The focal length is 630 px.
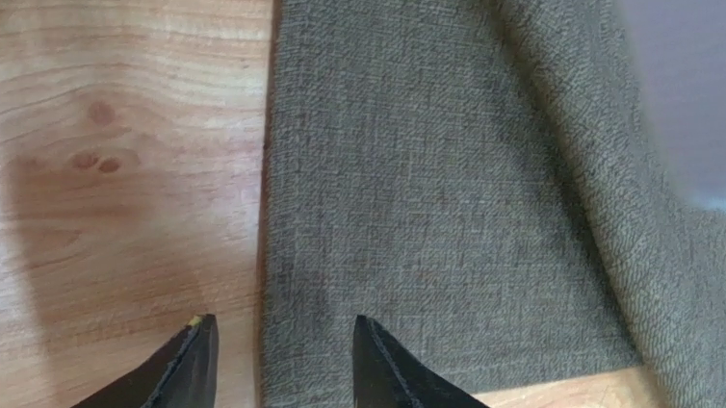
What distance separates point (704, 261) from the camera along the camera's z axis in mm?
216

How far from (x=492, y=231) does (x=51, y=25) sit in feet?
0.398

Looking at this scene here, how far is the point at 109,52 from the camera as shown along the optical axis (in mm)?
131

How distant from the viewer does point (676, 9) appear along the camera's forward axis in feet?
0.651

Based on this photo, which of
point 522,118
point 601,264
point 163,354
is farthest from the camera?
point 601,264

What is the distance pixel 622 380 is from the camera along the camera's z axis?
212mm

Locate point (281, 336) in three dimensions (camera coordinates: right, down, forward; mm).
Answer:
(-21, 34, 155)

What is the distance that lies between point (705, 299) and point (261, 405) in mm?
150

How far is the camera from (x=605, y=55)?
0.185m

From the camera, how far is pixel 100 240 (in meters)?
0.135

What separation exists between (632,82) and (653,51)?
0.50 inches

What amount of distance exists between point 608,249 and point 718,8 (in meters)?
0.080

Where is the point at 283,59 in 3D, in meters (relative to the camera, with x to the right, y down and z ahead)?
(-0.019, -0.033, 0.147)

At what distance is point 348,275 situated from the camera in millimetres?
161

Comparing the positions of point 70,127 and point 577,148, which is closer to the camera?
point 70,127

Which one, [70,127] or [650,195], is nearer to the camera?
[70,127]

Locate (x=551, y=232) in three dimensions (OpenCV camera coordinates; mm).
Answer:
(54, 9, 188)

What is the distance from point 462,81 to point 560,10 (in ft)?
0.105

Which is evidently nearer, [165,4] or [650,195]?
[165,4]

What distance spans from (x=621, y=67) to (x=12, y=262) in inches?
6.65

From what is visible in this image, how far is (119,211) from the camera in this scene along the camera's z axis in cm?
13.6

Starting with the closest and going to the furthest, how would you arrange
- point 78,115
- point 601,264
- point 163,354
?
1. point 163,354
2. point 78,115
3. point 601,264

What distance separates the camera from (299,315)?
15.6 cm
